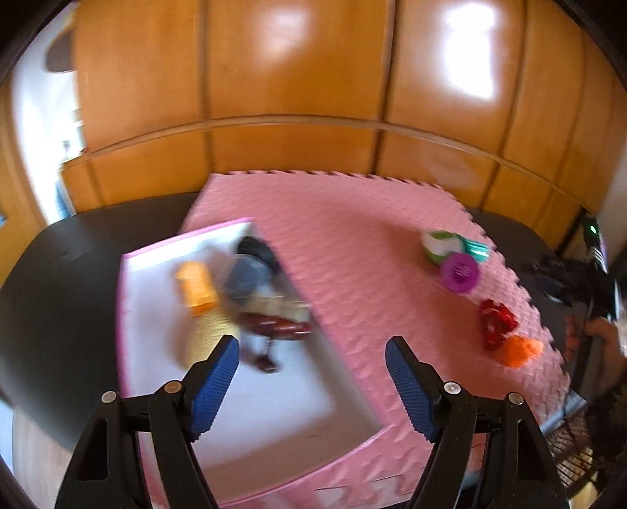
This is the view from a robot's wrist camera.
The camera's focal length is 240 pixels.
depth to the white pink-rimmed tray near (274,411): 17.7 cm
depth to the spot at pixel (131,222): 41.3 cm
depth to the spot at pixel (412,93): 37.9 cm
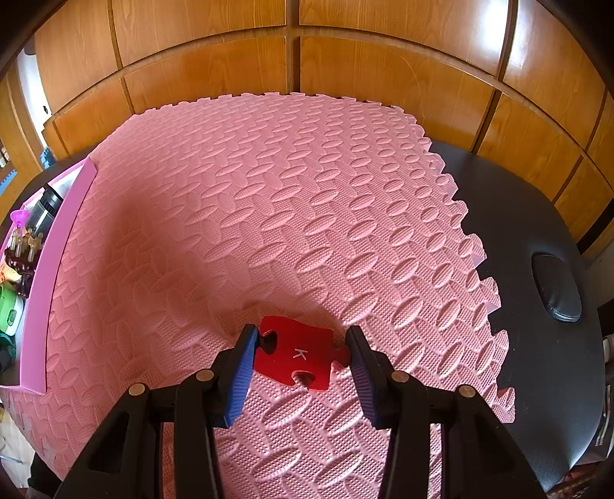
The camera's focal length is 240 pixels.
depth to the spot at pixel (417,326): 13.0 cm
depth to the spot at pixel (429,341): 12.5 cm
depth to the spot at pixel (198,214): 17.5 cm
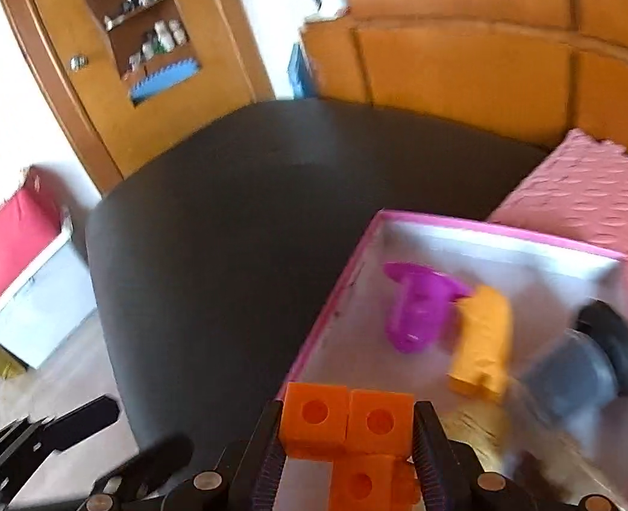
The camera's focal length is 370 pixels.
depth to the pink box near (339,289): 23.0 cm
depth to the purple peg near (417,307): 19.9 cm
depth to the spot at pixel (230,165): 60.6 cm
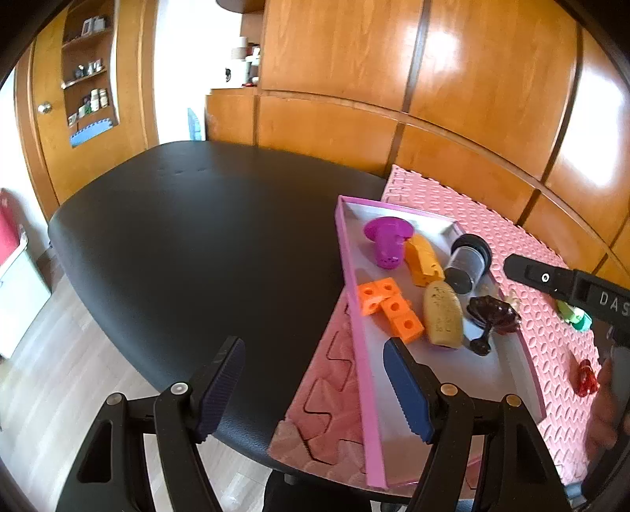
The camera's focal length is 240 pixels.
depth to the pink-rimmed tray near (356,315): 17.9 cm
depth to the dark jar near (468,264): 21.9 cm
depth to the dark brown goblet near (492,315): 17.7 cm
